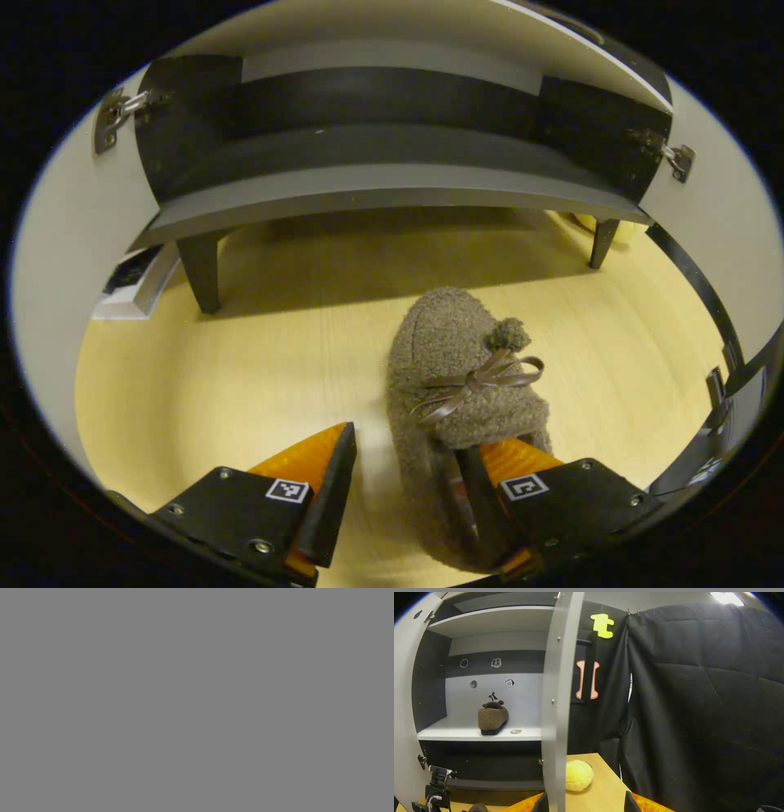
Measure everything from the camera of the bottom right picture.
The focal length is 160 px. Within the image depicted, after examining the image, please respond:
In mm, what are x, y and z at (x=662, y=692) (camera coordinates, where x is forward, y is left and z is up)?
(869, -441, 79)

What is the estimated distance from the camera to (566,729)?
178 mm

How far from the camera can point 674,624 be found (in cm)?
77.1

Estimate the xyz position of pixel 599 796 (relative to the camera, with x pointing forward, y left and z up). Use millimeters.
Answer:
(549, -46, -453)

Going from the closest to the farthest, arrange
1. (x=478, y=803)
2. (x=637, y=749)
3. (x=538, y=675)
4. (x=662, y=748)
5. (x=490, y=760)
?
(x=478, y=803) → (x=490, y=760) → (x=538, y=675) → (x=662, y=748) → (x=637, y=749)

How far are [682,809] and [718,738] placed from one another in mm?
527

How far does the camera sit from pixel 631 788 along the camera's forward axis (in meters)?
0.93

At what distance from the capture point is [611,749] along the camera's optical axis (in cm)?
111.1

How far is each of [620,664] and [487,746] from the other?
1.06 m

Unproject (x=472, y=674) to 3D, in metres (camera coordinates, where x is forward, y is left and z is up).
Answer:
(0.560, 0.525, 0.174)

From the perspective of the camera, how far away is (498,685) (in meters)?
0.62

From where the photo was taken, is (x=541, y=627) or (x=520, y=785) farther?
(x=541, y=627)

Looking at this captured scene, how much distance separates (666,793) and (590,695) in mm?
879

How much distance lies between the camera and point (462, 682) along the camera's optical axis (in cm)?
54.5

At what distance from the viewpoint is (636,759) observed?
0.98 m

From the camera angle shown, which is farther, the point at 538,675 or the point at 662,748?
the point at 662,748

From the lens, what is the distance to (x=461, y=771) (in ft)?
1.28

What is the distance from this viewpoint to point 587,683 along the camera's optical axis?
1.05 meters

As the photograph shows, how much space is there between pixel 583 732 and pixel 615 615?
1.10 meters

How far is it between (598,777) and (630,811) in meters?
0.69

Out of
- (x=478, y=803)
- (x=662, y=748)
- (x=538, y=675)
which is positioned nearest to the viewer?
(x=478, y=803)

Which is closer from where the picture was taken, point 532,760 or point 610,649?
point 532,760

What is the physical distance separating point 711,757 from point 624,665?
90.1cm
